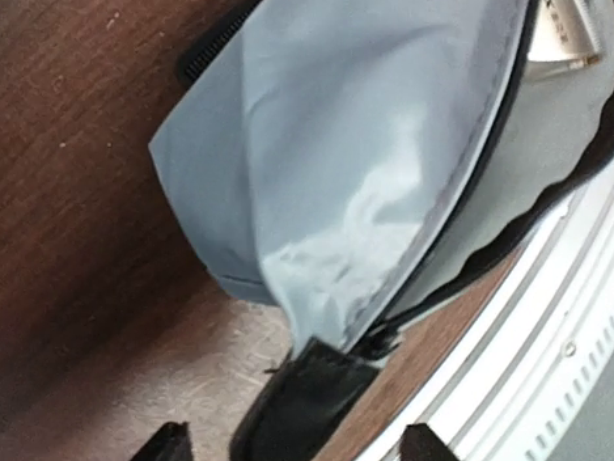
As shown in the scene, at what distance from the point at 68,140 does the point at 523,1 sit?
15.5 cm

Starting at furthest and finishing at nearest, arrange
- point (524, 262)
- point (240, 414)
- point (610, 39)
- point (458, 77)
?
point (524, 262) > point (240, 414) > point (610, 39) > point (458, 77)

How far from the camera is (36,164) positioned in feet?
0.47

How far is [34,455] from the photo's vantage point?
5.56 inches

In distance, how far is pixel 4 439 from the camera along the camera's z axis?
0.14 m

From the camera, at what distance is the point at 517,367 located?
225mm

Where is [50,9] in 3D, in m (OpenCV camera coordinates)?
(-0.105, -0.090, 0.143)

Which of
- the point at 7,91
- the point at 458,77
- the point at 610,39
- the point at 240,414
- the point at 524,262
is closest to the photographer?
the point at 458,77

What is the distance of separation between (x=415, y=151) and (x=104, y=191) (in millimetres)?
123

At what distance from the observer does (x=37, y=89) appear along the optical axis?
0.14 m

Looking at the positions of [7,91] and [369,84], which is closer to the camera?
[369,84]

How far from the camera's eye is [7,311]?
140 mm

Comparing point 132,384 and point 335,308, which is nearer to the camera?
point 335,308

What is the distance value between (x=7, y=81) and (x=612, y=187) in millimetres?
357

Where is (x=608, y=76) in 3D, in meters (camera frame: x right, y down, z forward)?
(0.098, -0.049, 0.114)

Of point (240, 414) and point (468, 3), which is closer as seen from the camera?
point (468, 3)

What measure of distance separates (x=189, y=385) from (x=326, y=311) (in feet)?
0.35

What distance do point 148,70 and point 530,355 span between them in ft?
0.81

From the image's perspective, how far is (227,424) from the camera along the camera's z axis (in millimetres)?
170

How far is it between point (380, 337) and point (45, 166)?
0.443ft

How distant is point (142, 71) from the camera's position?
6.22 inches

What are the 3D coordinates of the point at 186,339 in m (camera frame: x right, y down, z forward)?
(-0.047, 0.043, 0.165)

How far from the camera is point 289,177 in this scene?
0.09 meters
